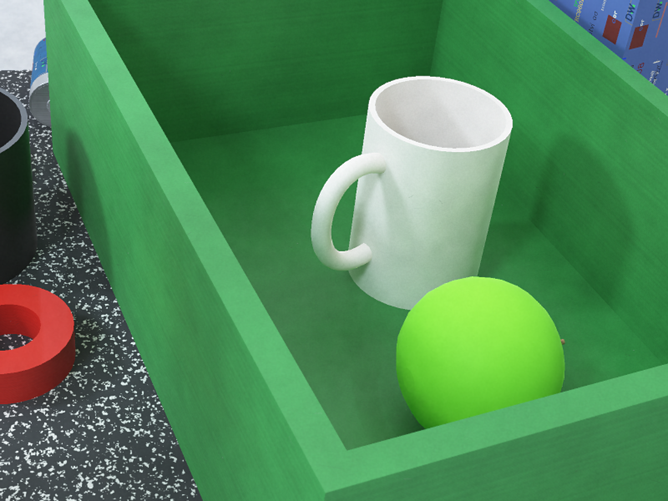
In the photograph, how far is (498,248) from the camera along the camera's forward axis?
625 millimetres

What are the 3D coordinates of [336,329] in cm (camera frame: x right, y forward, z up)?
(0.1, 55.7, -4.0)

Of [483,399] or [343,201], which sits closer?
[483,399]

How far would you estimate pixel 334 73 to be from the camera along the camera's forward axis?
0.697 m

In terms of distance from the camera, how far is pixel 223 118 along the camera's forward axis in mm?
683

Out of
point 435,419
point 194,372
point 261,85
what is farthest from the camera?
point 261,85

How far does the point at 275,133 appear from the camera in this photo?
69.8 centimetres

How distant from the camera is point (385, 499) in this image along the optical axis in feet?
1.113

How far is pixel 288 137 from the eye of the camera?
696 millimetres

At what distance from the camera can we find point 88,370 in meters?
0.521

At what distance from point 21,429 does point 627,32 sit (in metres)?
0.374

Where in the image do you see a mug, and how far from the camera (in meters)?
[417, 189], 0.530 meters

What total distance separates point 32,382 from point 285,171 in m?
0.226

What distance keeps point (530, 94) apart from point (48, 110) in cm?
29.1

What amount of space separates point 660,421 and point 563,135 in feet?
0.839

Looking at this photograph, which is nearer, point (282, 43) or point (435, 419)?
point (435, 419)

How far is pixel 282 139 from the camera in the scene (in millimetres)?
693

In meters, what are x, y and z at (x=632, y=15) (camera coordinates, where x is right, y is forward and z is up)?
(0.160, 0.591, 0.126)
